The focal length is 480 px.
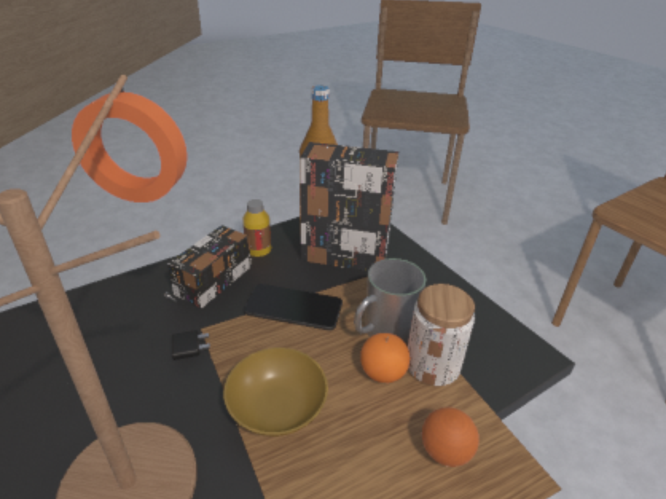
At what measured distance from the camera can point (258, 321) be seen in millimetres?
786

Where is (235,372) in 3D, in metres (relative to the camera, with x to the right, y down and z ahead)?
(-0.133, 0.167, 0.657)

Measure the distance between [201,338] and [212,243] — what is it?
0.577 feet

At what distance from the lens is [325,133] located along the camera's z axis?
849mm

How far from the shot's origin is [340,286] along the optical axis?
2.826 feet

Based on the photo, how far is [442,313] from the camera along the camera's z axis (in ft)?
2.06

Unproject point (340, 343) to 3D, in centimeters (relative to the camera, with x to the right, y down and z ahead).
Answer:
(1.1, 14.6, 75.4)

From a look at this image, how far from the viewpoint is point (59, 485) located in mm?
555

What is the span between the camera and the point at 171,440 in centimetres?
60.1

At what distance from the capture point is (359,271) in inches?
35.39

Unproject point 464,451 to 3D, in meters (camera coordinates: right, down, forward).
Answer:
(0.150, 0.231, 0.565)

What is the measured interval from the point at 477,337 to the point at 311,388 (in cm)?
28.5

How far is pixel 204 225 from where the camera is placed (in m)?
2.13

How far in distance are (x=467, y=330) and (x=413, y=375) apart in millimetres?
116

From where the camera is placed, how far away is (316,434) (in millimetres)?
629
